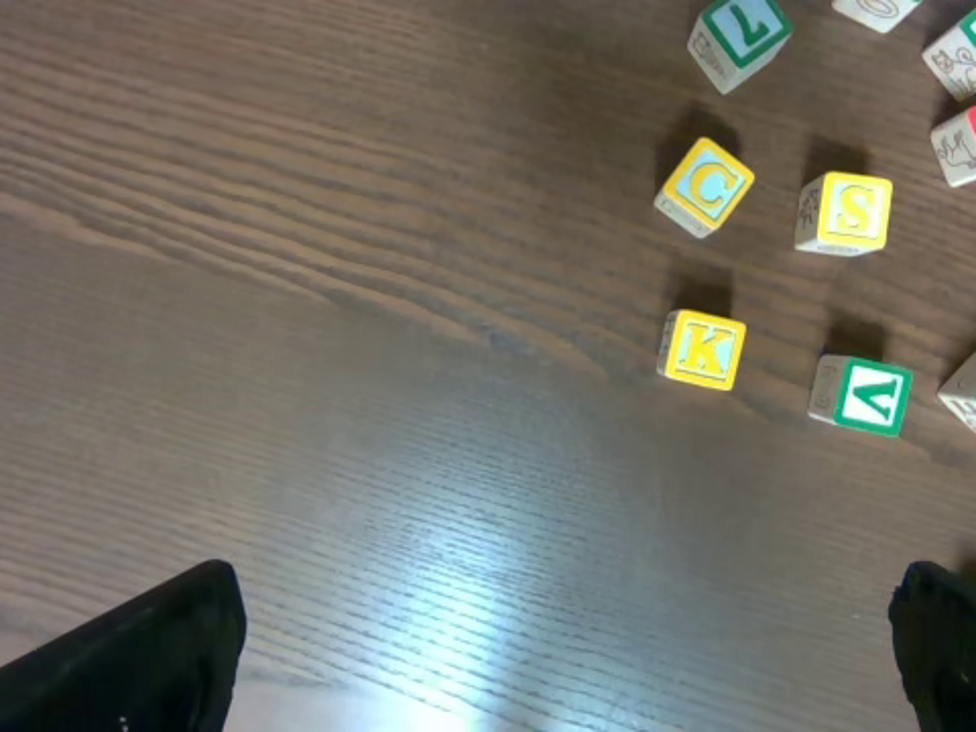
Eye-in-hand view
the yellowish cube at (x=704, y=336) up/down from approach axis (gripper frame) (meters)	0.041 down
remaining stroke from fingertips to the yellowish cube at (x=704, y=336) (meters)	0.191
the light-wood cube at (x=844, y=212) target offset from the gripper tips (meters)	0.122 right, 0.007 up, 0.213 forward
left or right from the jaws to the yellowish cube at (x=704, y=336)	right
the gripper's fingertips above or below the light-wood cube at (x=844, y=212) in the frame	below
